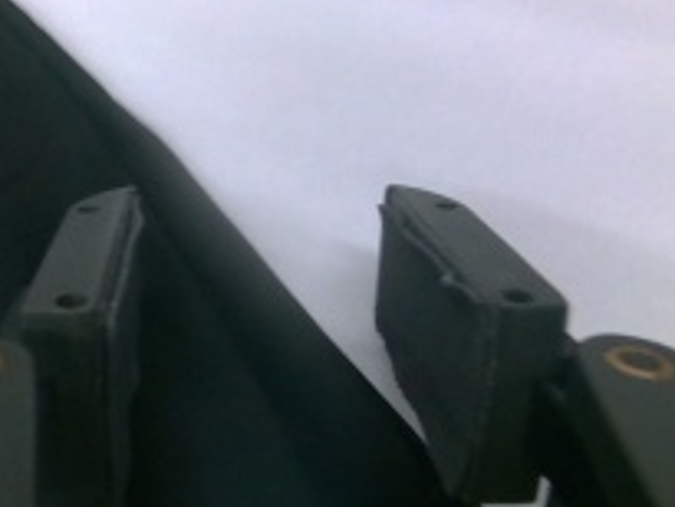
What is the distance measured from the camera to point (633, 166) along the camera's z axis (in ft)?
0.435

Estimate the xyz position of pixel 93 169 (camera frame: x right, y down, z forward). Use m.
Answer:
(-0.048, -0.017, 0.136)

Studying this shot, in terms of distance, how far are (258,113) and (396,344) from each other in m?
0.061

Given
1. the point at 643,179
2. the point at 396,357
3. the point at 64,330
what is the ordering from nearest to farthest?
the point at 64,330
the point at 396,357
the point at 643,179

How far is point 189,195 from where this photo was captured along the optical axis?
12.9cm

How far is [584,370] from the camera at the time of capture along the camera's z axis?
0.073 meters

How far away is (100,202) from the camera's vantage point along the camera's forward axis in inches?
3.90

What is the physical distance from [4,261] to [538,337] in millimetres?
101

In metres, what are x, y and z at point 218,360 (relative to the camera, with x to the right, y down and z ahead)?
(-0.020, 0.018, 0.120)

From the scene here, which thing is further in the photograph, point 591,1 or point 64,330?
point 591,1

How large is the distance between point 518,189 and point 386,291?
41 mm

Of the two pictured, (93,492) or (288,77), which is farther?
(288,77)

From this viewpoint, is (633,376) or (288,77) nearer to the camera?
(633,376)

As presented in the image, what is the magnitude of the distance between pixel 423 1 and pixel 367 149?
0.032 metres

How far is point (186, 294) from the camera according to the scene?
0.124 m

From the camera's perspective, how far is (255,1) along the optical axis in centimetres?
14.1

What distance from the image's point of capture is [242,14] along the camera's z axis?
0.141 metres

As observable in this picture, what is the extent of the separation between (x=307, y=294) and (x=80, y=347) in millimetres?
52

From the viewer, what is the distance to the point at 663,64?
0.140 m

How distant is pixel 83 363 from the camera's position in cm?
7.1

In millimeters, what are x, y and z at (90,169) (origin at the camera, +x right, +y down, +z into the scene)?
(-49, -17, 136)

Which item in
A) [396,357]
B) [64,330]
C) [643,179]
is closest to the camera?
[64,330]

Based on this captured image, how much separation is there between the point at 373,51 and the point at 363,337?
0.186ft
